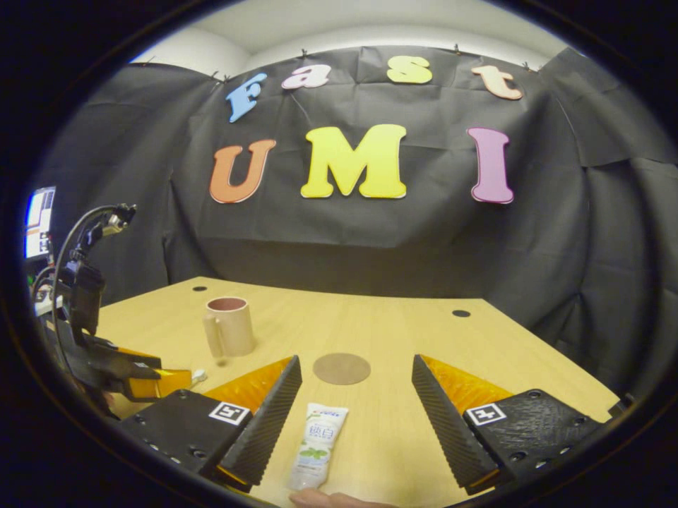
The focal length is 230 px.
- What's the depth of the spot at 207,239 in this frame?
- about 859 millimetres
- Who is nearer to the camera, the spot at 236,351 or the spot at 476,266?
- the spot at 236,351
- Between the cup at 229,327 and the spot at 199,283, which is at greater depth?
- the spot at 199,283
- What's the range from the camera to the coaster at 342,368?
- about 325 millimetres
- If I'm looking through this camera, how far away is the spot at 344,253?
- about 725 millimetres
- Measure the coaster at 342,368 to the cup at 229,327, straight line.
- about 202 millimetres
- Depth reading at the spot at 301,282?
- about 778 millimetres
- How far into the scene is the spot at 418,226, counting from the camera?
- about 652 millimetres
